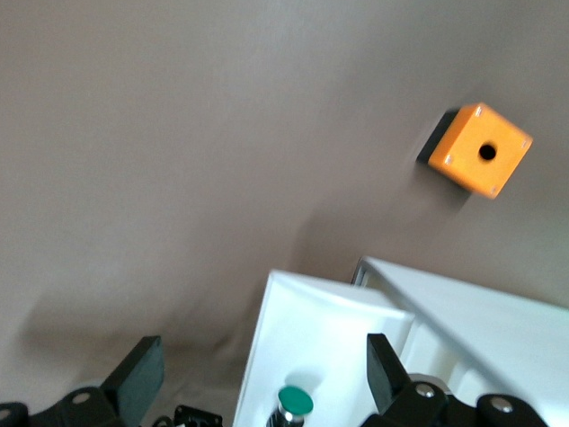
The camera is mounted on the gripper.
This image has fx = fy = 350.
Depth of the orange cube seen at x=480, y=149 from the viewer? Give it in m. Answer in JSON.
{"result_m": 0.379}

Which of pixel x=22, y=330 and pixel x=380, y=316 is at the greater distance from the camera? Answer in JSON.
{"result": "pixel x=22, y=330"}

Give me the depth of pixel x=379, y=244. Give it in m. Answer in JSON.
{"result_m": 0.448}

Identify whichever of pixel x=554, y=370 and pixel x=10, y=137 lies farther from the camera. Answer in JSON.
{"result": "pixel x=10, y=137"}

